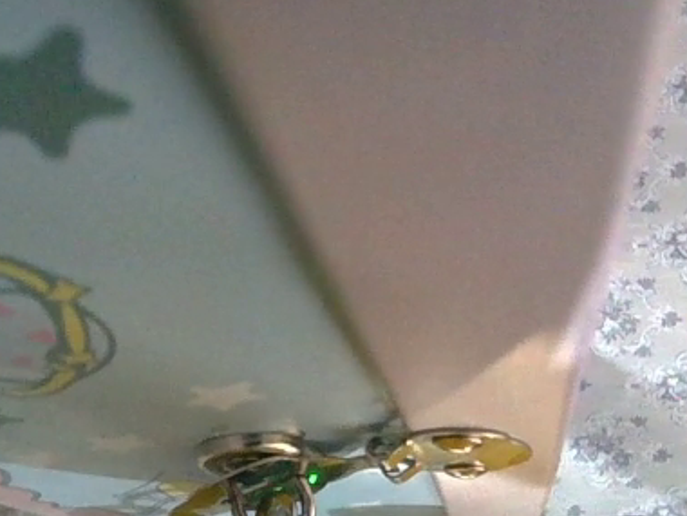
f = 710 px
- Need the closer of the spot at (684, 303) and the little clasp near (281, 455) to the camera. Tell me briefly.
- That would be the little clasp near (281, 455).
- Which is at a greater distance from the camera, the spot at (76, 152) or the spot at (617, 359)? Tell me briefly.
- The more distant is the spot at (617, 359).
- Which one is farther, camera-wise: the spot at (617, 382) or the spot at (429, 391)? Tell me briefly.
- My answer is the spot at (617, 382).
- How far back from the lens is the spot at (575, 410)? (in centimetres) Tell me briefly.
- I'd say 61.2 centimetres.
